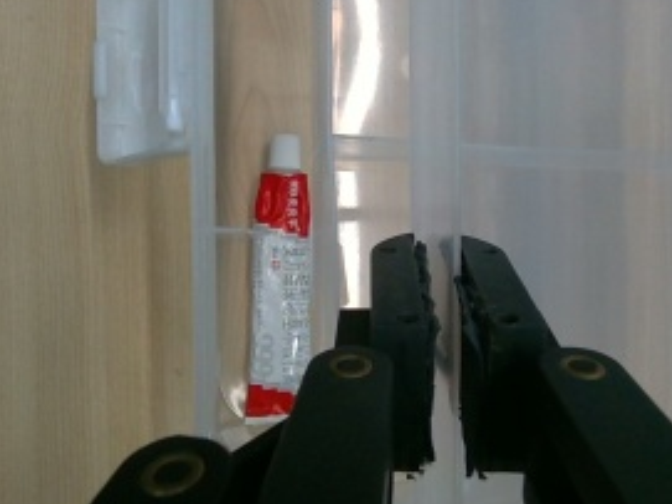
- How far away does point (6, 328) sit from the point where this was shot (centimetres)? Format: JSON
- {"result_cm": 24.2}
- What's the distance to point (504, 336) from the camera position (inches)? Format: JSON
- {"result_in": 2.9}
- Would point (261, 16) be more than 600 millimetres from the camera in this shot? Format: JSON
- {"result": false}
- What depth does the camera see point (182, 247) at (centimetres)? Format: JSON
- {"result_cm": 25.7}
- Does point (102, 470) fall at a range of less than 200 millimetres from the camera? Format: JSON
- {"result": false}
